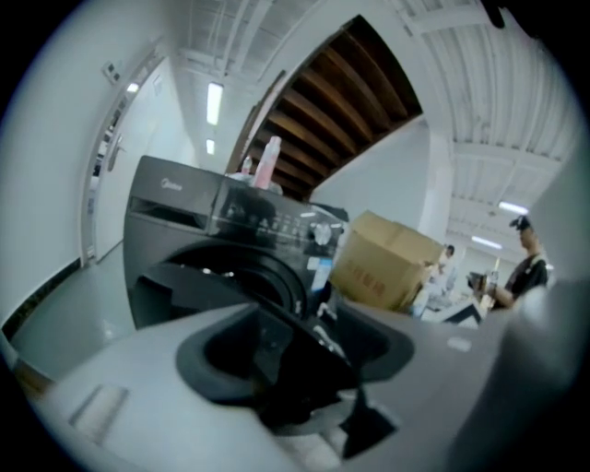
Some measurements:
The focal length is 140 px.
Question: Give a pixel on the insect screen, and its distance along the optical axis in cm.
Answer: I don't see any insect screen in this image.

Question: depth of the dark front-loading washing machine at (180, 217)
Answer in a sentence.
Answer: The camera sees the dark front-loading washing machine at (180, 217) at a depth of 23.1 centimetres.

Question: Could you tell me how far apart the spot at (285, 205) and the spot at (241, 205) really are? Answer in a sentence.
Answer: The actual distance between the spot at (285, 205) and the spot at (241, 205) is close to 10.4 centimetres.

